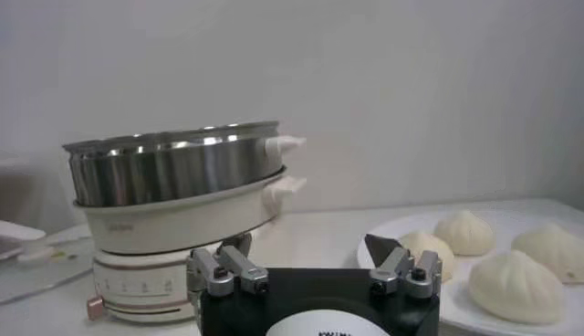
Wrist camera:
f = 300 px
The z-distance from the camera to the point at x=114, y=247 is thirty-three centimetres.
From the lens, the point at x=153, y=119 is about seventy-seven centimetres away.
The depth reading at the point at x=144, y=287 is thirty-two centimetres.
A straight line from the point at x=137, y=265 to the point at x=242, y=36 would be fifty-five centimetres long.
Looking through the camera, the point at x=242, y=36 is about sixty-nine centimetres away.
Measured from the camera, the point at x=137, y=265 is thirty-two centimetres away.
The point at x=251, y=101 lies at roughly seventy-one centimetres from the camera.
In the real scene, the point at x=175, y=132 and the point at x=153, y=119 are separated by fifty-three centimetres, point to point.
